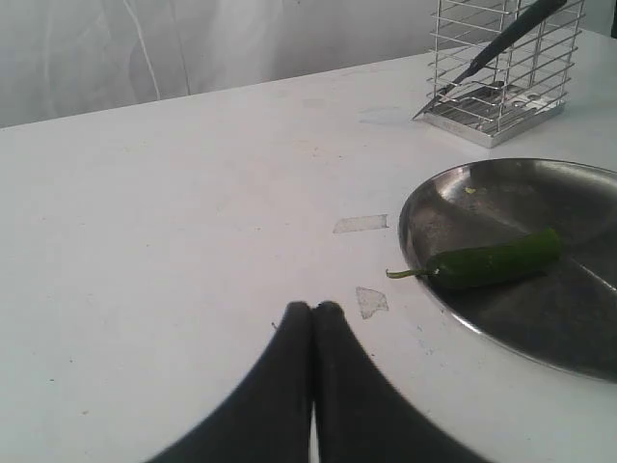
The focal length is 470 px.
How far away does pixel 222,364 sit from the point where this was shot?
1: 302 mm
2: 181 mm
1
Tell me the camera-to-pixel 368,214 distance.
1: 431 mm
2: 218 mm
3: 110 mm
1
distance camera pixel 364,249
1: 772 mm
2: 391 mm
2
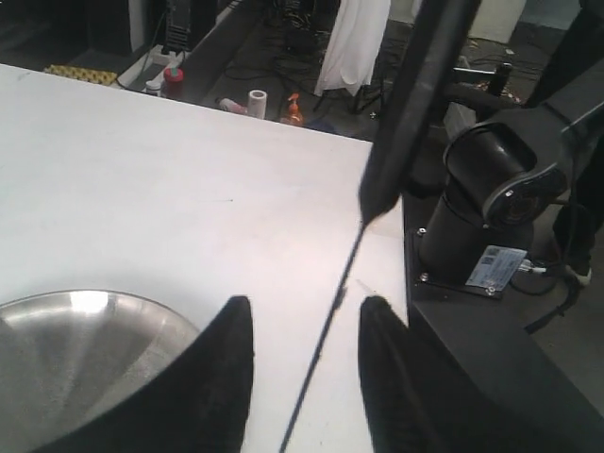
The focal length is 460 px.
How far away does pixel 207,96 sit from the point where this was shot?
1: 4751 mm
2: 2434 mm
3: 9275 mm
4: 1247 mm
2
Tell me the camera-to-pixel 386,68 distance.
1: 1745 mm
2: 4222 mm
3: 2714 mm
3
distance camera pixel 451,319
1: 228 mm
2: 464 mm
2
